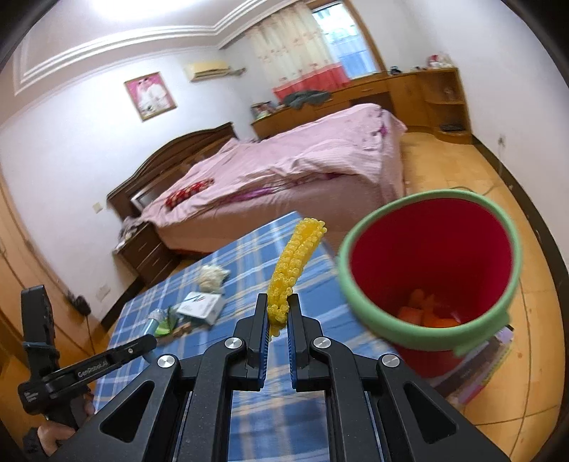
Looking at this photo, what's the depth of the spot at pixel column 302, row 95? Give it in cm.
274.1
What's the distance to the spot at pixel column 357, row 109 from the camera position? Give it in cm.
157.3
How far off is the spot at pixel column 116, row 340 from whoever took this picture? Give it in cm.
39.5
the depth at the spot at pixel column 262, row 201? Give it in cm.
101.1
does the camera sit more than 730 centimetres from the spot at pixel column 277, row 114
No
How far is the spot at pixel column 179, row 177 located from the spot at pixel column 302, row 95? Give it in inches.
84.0
